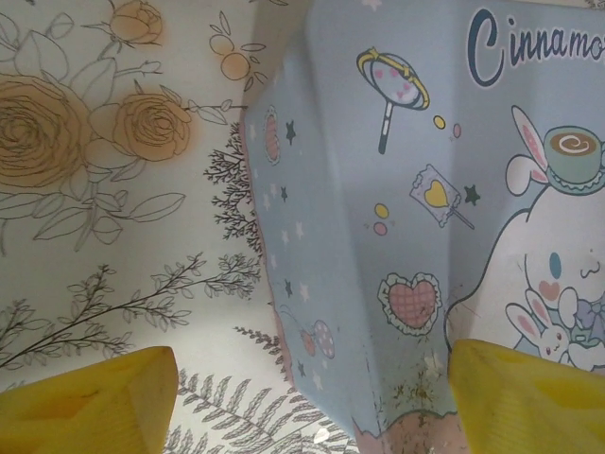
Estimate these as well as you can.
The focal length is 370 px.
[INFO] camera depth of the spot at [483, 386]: 0.076 meters
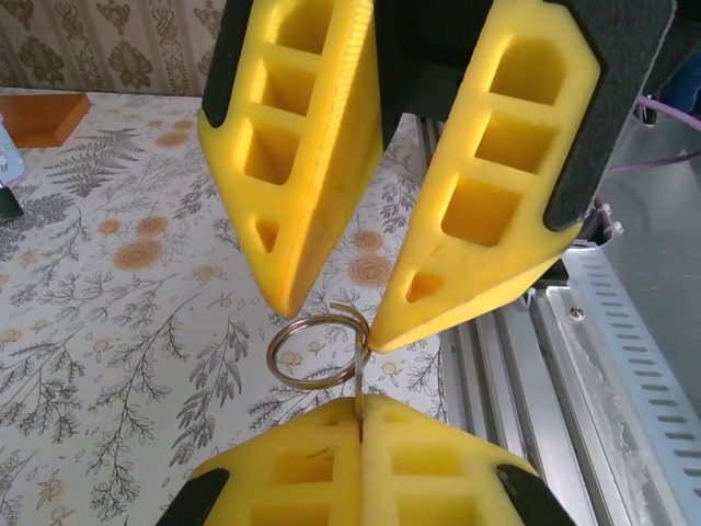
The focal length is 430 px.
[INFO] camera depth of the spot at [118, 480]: 0.232 meters
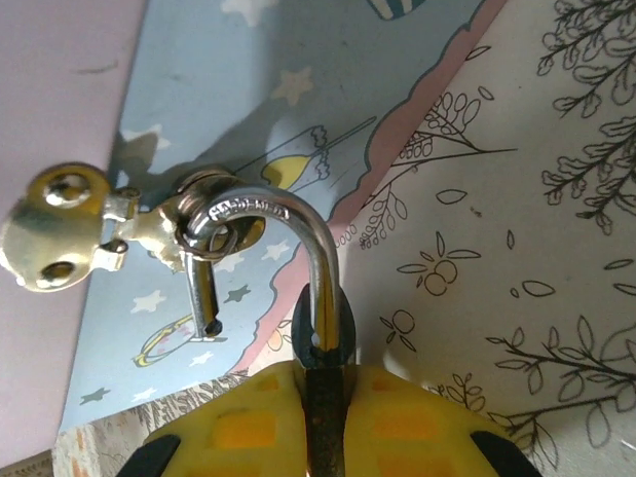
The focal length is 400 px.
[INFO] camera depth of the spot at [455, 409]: 0.071 meters
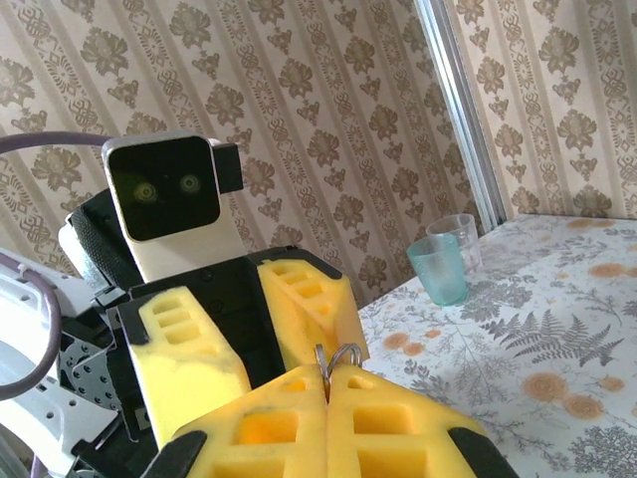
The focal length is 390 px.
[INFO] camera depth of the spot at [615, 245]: 0.578 meters
